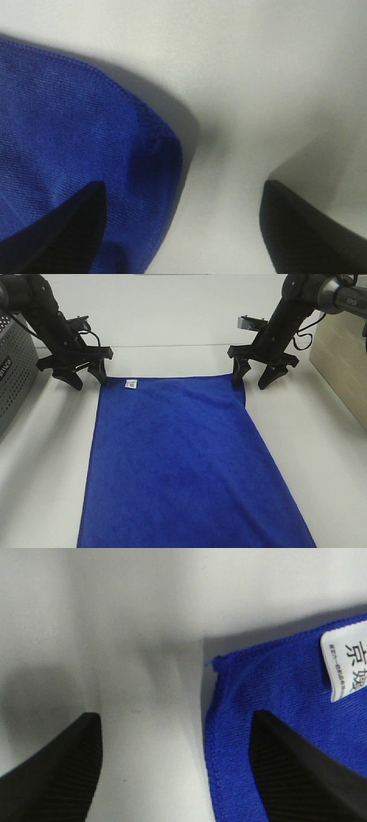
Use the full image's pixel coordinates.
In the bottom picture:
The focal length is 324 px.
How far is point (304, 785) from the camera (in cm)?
7.9
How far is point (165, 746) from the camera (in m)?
0.14
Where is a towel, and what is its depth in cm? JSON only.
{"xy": [275, 704], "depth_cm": 14.4}
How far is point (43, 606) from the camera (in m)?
0.12
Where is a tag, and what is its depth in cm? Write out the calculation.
Pixel: (351, 661)
Opposite edges: (344, 626), (356, 690)
Size in pixels = sqrt((356 - 344)^2 + (690 - 626)^2) = 65 px
Actual size ≈ 2.9 cm
Distance from the camera = focal length * actual size / size in pixels = 324 * 2.9 / 65 = 14.5 cm
